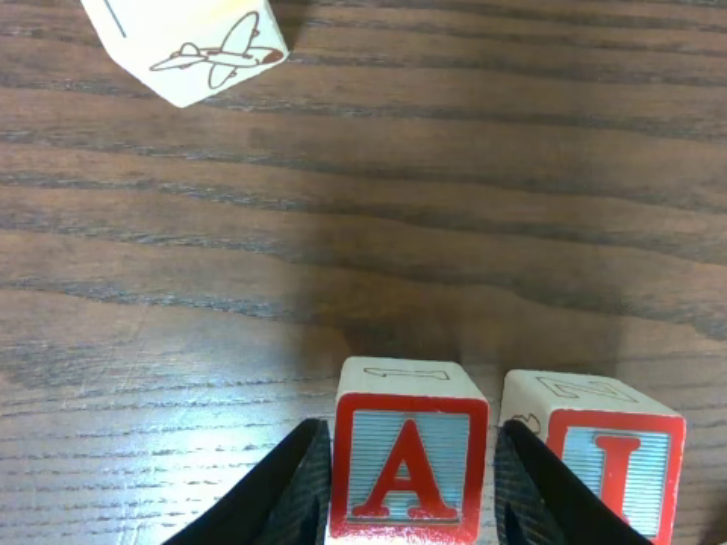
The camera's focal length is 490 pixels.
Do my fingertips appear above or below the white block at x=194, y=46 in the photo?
below
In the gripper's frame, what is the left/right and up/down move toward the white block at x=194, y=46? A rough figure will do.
left 39 mm and up 70 mm
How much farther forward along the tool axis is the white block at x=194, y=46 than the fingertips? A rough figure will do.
30 mm
